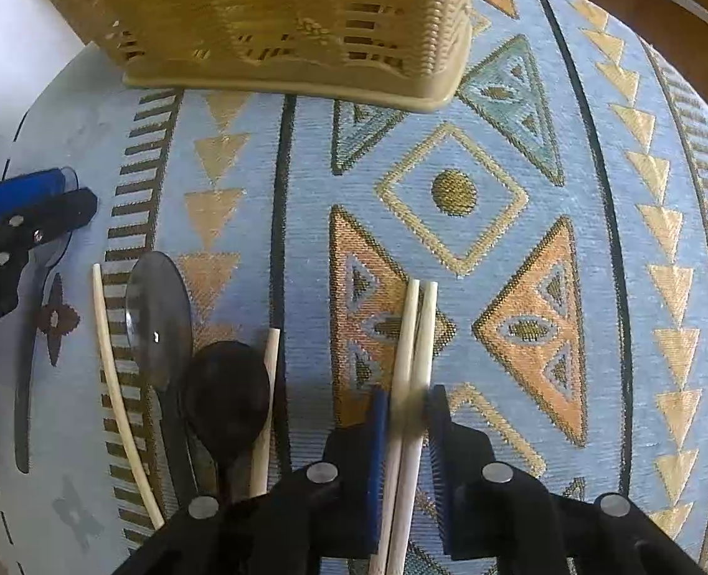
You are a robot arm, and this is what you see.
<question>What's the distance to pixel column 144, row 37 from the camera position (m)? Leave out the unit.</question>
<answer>0.124</answer>
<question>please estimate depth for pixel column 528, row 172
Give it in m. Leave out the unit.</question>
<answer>0.131</answer>
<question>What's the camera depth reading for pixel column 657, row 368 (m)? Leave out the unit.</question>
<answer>0.112</answer>
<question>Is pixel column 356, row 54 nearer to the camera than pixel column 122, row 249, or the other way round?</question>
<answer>pixel column 356, row 54</answer>
